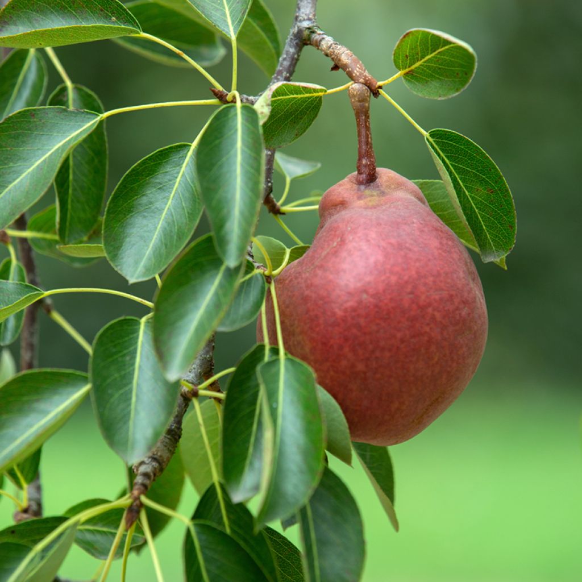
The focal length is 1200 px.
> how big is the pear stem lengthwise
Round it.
The longest measurement of the pear stem is around 4 centimetres.
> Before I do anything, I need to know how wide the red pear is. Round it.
For the red pear, the width is 7 centimetres.
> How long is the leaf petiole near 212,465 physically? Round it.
Tip to tip, the leaf petiole near 212,465 measures about 5 centimetres.
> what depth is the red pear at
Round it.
Seen from the camera, the red pear lies at a depth of 39 centimetres.
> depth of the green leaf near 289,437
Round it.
The range from the camera to the green leaf near 289,437 is 36 centimetres.
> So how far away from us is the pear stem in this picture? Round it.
The pear stem lies at roughly 43 centimetres from the camera.
